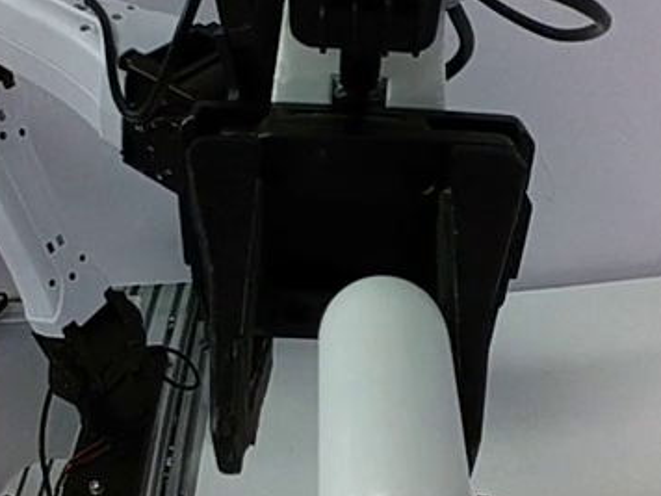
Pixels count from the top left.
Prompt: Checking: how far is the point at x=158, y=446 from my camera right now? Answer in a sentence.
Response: In this image, the depth of the point at x=158, y=446 is roughly 0.563 metres.

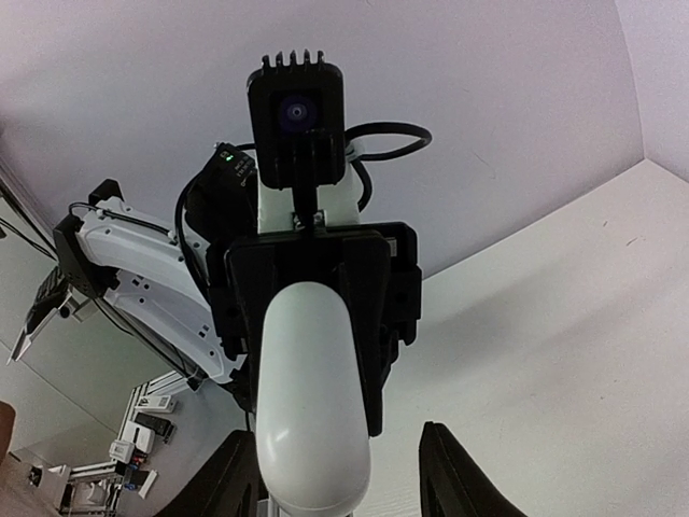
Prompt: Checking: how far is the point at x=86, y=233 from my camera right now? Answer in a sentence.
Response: In this image, the depth of the point at x=86, y=233 is roughly 0.326 metres.

